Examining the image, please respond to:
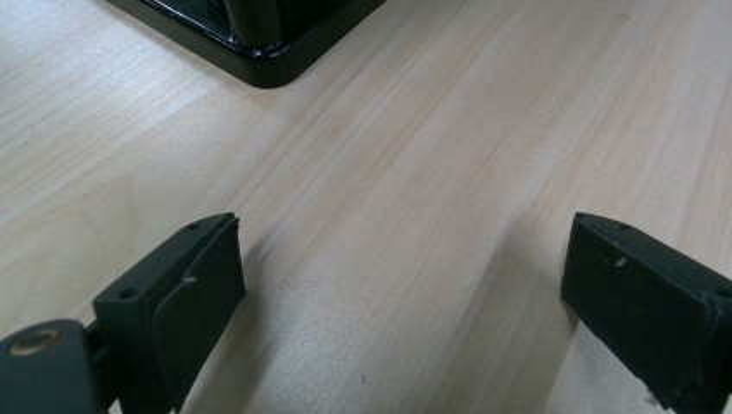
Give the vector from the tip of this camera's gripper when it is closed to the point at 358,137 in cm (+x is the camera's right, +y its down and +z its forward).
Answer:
(-1.2, -3.1, 1.1)

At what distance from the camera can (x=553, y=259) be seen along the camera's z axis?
0.105 m

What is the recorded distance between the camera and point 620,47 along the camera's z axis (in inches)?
5.80

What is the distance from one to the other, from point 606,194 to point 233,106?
0.126 meters

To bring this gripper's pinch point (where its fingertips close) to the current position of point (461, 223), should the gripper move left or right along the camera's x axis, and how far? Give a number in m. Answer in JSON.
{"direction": "right", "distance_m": 0.018}

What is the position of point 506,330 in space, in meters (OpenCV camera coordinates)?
(0.036, 0.032, 0.096)

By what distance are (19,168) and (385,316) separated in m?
0.123

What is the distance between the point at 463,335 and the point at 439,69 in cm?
9.5

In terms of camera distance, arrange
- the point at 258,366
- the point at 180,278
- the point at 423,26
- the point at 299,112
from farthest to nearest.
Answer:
the point at 423,26 → the point at 299,112 → the point at 258,366 → the point at 180,278

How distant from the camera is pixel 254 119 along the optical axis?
127mm

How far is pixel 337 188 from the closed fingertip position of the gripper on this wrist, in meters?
0.023

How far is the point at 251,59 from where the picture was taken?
0.124 metres

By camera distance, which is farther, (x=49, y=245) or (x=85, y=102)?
(x=85, y=102)

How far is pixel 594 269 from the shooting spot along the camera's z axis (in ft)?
0.257

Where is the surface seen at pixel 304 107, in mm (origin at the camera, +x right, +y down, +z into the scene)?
(-21, -35, 130)

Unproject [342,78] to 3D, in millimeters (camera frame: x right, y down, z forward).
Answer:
(-9, -47, 137)

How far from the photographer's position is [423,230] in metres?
0.109

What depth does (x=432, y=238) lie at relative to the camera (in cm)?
10.8

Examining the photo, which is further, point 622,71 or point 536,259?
point 622,71

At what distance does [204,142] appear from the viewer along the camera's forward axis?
123 mm

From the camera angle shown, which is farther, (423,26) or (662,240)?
(423,26)

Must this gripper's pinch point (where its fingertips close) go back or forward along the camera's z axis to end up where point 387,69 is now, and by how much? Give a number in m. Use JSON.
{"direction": "forward", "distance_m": 0.026}

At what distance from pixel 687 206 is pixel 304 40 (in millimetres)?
134

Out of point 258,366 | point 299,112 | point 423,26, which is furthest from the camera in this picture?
point 423,26

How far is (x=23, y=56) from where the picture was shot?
141mm

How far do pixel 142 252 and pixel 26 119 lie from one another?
71 mm

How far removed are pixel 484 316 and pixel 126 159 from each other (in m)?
0.118
